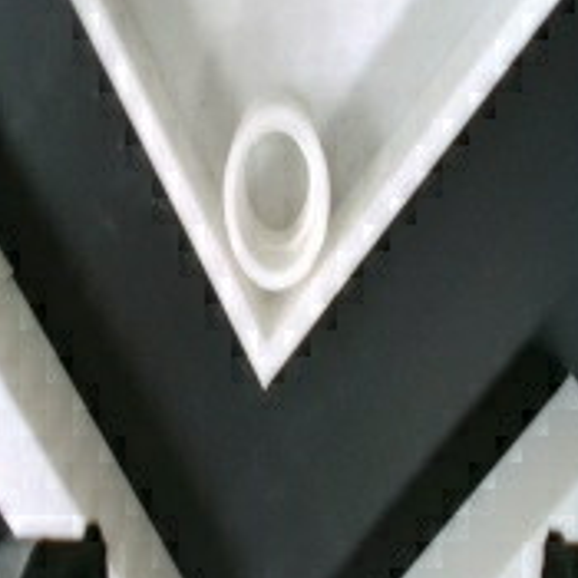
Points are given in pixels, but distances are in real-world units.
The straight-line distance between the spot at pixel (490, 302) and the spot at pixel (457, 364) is 1.8 centimeters.
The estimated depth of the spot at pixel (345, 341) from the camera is 19.4 centimeters.
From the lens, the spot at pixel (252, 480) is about 20.3 centimeters away.
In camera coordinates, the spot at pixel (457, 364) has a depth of 19.8 centimeters.
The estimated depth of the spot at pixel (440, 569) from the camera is 20.1 centimeters.
